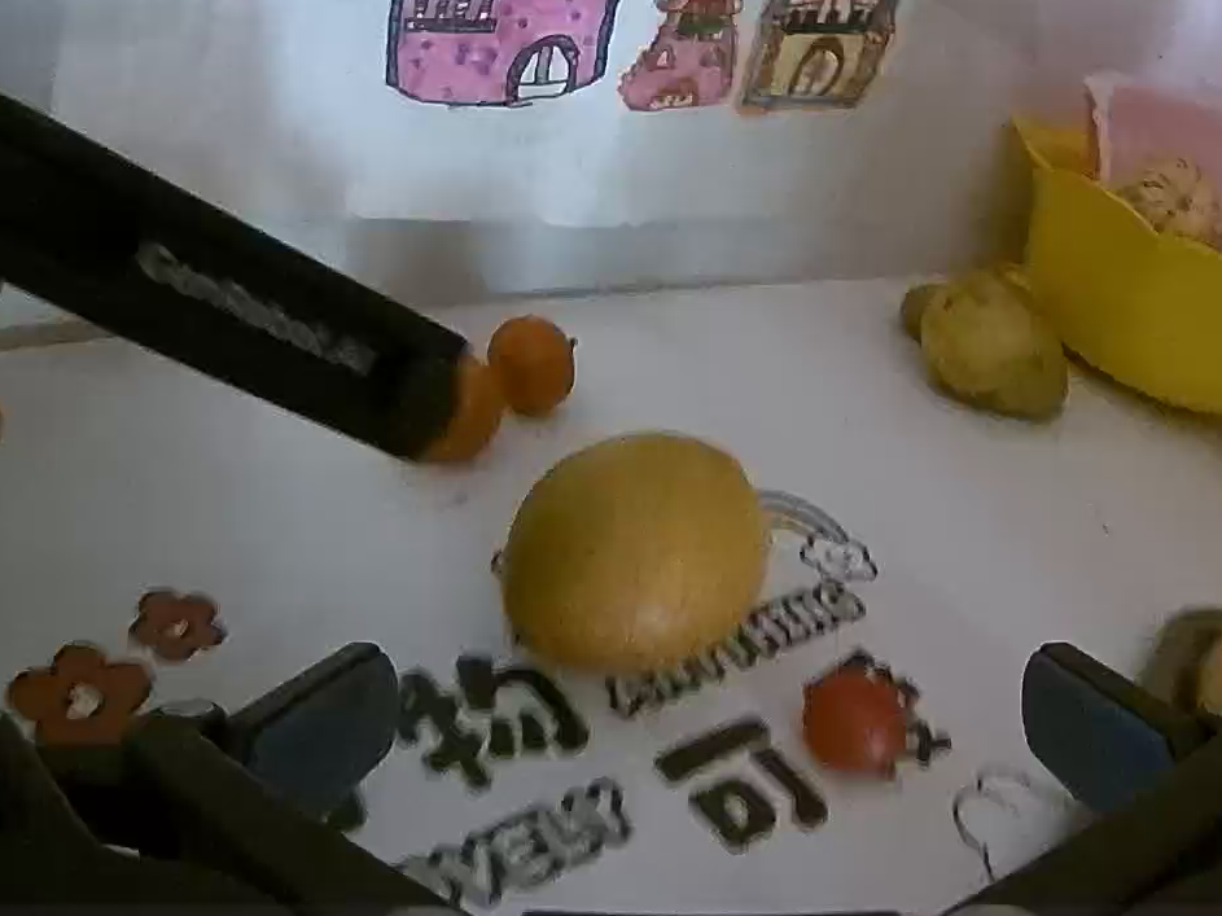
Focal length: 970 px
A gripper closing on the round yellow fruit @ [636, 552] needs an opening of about 2.3 inches.
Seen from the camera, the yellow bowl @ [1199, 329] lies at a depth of 15.8 inches.
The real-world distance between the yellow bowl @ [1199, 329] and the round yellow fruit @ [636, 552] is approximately 12.6 inches.
